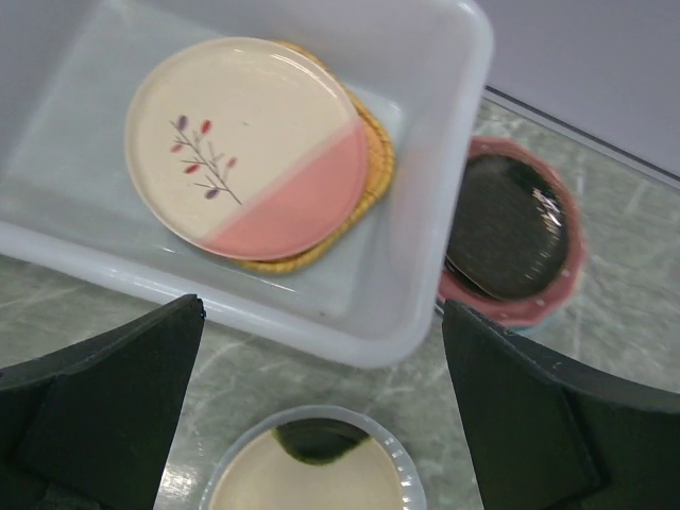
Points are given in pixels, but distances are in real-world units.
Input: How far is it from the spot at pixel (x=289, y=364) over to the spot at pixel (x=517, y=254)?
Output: 243 mm
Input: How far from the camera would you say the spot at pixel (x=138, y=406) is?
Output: 102 mm
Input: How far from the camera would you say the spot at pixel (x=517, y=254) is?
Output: 404 mm
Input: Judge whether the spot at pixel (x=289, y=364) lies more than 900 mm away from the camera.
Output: No
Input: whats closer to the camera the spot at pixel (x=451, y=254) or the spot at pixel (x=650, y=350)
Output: The spot at pixel (x=451, y=254)
